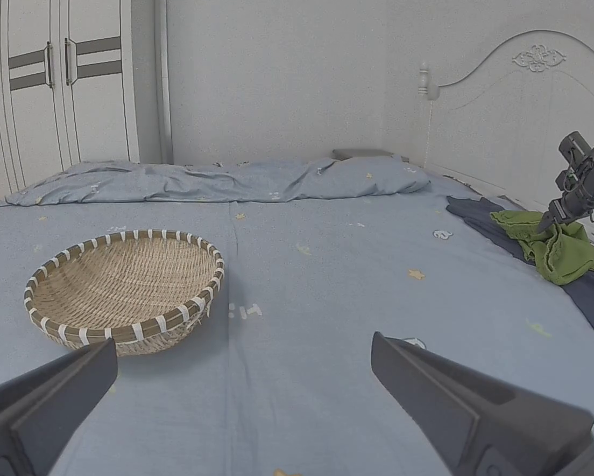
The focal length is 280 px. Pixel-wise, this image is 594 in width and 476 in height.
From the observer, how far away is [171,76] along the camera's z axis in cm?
148.1

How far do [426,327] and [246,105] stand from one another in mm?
1709

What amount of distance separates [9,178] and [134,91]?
3.040 feet

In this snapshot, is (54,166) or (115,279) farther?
(54,166)

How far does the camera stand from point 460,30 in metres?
1.038

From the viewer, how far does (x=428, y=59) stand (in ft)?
4.323

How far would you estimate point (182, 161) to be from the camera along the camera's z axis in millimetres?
1735

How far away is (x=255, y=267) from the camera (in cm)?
51.4

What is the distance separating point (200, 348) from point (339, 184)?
0.752m

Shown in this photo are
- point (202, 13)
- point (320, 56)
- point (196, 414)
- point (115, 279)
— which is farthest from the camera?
point (320, 56)

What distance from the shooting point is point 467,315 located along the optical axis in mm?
422

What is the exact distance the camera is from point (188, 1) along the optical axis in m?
1.294

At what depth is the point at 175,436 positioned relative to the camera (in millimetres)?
223

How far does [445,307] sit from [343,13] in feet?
6.486

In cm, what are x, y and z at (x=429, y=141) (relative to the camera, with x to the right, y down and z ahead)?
(73.5, -50.1, 142.7)

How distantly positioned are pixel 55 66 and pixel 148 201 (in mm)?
988

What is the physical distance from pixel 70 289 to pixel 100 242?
0.319 ft

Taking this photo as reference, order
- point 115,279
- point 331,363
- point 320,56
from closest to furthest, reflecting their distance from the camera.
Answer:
1. point 331,363
2. point 115,279
3. point 320,56

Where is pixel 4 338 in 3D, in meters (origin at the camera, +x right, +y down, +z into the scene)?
(-0.402, 0.162, 0.254)

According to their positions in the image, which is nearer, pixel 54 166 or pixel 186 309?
pixel 186 309

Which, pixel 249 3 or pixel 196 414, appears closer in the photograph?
pixel 196 414

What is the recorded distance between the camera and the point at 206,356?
319mm

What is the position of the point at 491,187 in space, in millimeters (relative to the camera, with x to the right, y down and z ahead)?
(840, -190, 1084)
